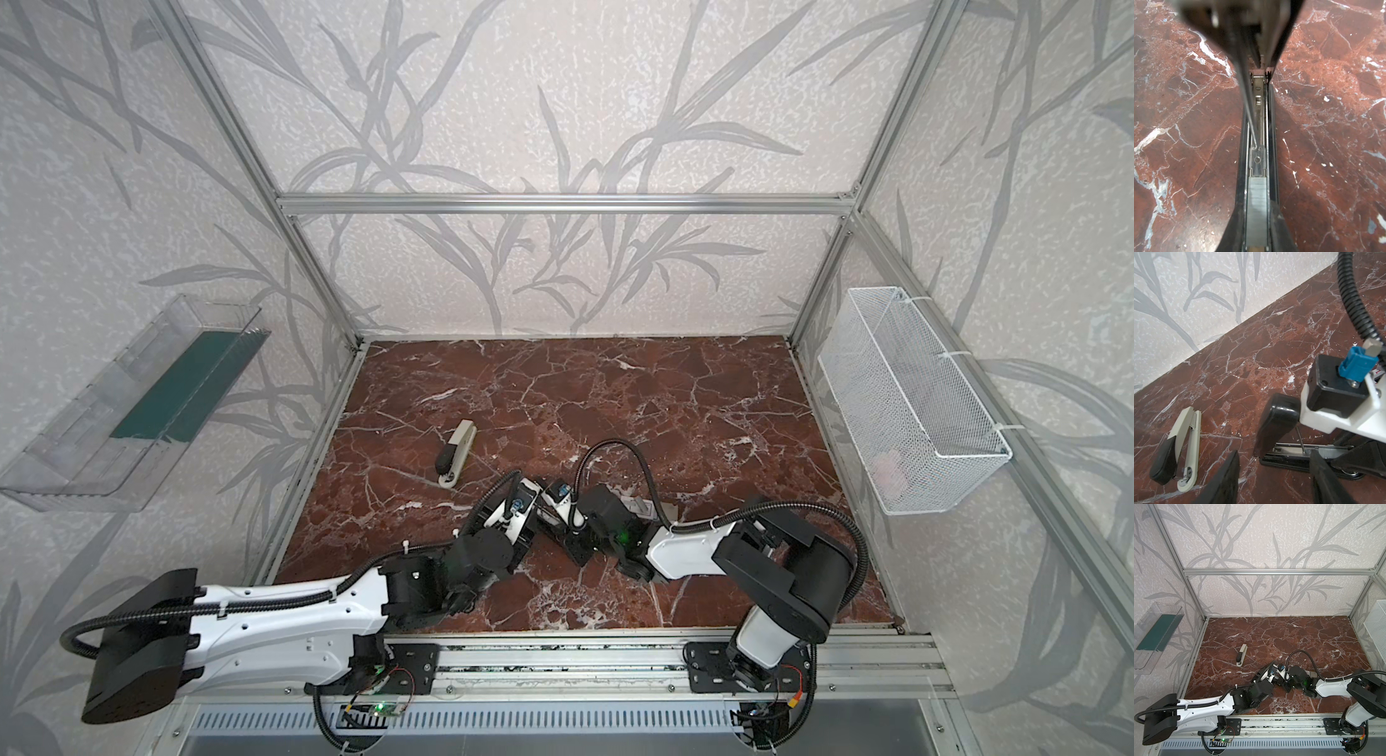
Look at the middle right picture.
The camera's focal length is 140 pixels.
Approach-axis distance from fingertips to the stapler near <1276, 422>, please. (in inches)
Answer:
About 1.1in.
